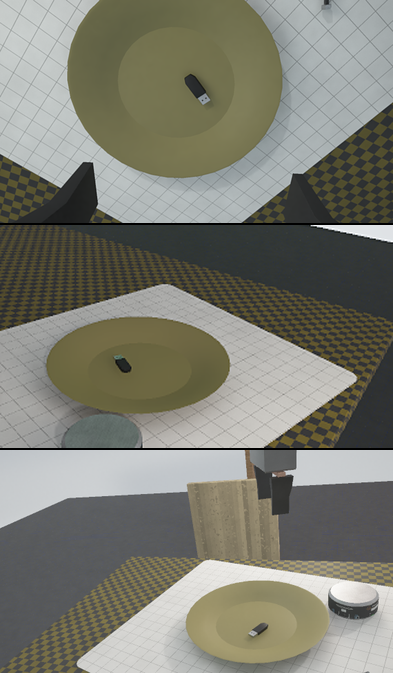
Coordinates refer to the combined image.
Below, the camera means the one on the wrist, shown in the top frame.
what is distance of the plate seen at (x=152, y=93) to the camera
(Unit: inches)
13.7
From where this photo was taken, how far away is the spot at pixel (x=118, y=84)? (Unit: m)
0.342
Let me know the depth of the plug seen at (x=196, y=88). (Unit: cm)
33.6
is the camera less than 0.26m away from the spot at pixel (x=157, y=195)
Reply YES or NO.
NO
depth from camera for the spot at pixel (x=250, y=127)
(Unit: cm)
35.3
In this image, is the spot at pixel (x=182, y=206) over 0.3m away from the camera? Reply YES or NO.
YES
